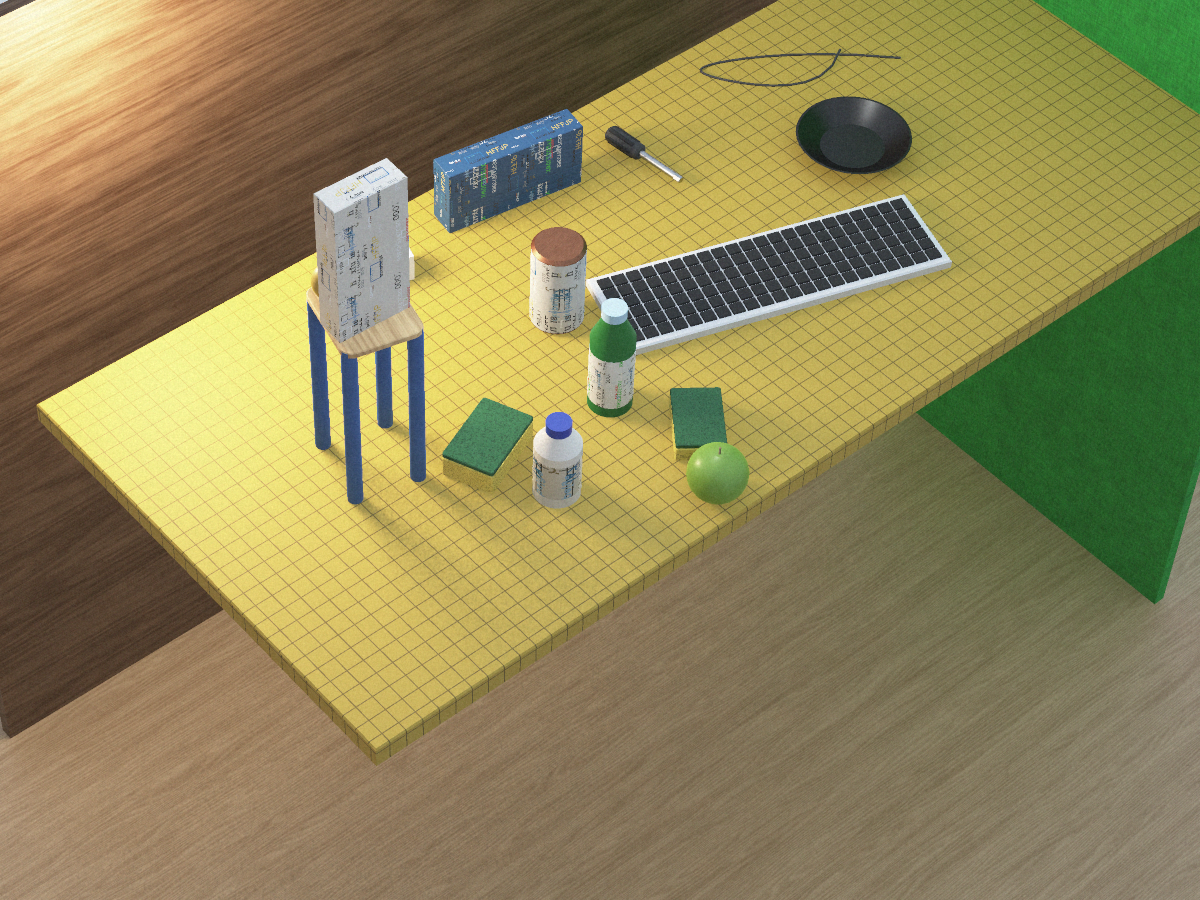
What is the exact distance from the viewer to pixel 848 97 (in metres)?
3.68

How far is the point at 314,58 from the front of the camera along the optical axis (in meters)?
3.63

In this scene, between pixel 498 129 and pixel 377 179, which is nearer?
pixel 377 179

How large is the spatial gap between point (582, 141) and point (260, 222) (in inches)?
19.27

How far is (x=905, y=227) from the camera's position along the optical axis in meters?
3.52

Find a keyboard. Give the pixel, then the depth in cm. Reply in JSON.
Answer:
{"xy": [773, 272], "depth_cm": 346.7}

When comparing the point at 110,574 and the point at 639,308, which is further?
the point at 110,574

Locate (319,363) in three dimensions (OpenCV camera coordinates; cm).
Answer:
(-31.2, -9.6, 316.0)

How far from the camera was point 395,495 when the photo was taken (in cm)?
322.3

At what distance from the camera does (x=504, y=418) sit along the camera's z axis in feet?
10.69

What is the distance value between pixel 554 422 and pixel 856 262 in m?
0.53

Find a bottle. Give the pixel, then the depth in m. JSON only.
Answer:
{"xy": [557, 462], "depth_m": 3.160}

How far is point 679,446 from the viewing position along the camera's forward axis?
3.25m

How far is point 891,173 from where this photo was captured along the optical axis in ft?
11.86

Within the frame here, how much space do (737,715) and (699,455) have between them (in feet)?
3.35

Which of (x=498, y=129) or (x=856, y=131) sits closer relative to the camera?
(x=856, y=131)

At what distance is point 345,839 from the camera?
13.034 feet

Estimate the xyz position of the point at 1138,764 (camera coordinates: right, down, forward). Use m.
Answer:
(0.780, 0.455, 4.107)

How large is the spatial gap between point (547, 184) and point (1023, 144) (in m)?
0.62
